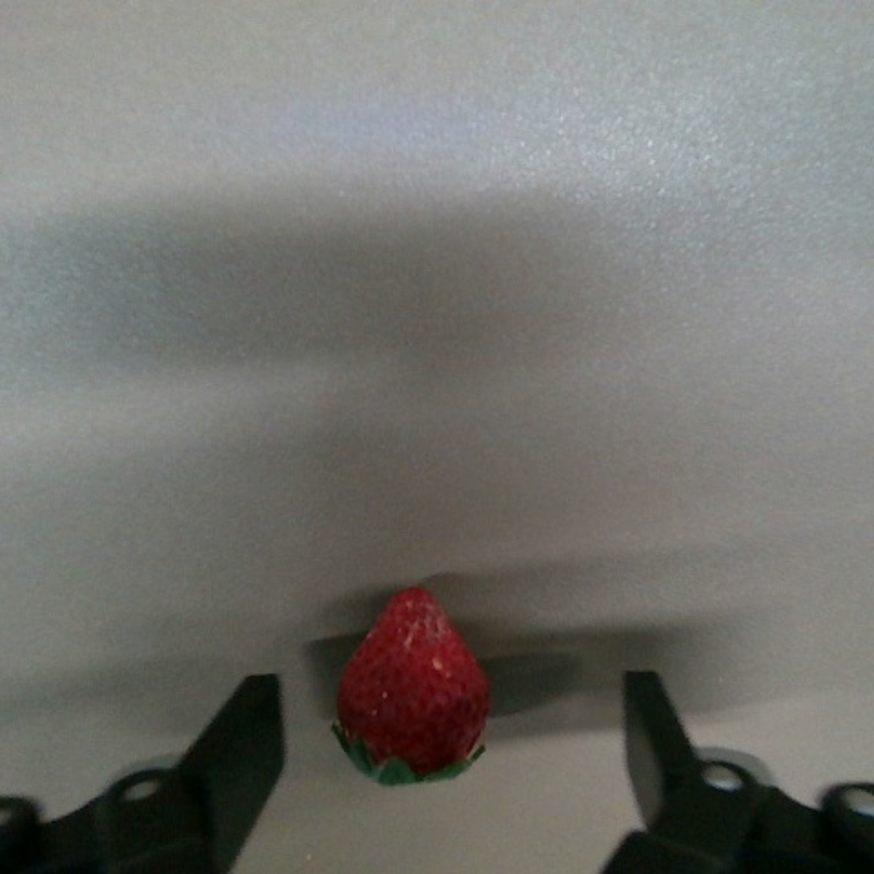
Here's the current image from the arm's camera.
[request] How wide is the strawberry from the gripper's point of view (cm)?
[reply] 3.2
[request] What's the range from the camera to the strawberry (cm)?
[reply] 13.6
